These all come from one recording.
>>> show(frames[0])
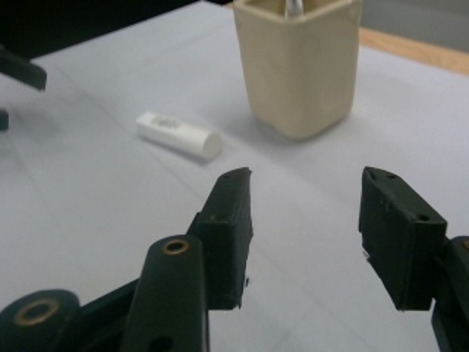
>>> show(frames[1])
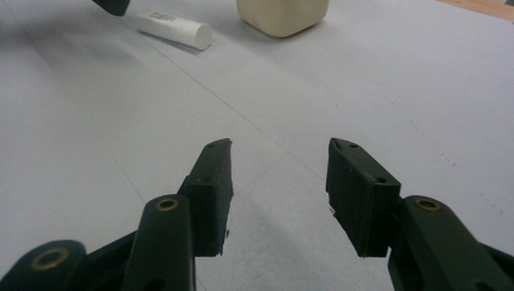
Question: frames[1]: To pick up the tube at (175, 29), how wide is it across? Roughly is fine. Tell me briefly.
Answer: Just about 2 cm.

